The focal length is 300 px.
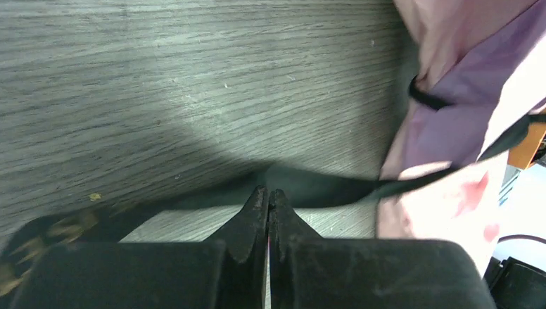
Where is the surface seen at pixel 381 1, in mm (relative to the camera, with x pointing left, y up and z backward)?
(-58, 82, -162)

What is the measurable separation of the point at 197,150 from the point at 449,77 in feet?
0.482

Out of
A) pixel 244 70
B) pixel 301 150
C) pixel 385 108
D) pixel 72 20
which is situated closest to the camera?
pixel 72 20

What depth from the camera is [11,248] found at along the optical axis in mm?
97

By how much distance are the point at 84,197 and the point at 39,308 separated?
8.7cm

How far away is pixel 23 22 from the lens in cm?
7.8

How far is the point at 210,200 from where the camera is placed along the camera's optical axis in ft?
0.464

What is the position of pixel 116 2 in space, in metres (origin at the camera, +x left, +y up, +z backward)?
(0.046, 0.045, -0.089)

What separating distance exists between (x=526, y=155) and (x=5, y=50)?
0.502 meters

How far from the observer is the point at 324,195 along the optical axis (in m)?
0.200

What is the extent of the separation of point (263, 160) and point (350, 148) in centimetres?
7.3

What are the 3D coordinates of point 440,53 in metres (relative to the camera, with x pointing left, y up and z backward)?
(-0.095, 0.057, -0.171)

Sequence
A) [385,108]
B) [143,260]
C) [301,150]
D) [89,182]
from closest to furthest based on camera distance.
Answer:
[143,260] → [89,182] → [301,150] → [385,108]

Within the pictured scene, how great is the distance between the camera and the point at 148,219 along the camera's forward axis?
4.91 inches

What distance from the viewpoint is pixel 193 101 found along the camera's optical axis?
0.117m

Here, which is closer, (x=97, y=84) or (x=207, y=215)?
(x=97, y=84)

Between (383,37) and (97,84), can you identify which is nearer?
(97,84)

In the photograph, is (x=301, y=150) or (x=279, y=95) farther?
(x=301, y=150)

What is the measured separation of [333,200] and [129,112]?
0.147m

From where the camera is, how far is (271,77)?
0.136 m

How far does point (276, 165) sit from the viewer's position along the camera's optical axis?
0.160 meters

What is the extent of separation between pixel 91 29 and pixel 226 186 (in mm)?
83

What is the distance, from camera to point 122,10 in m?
0.091
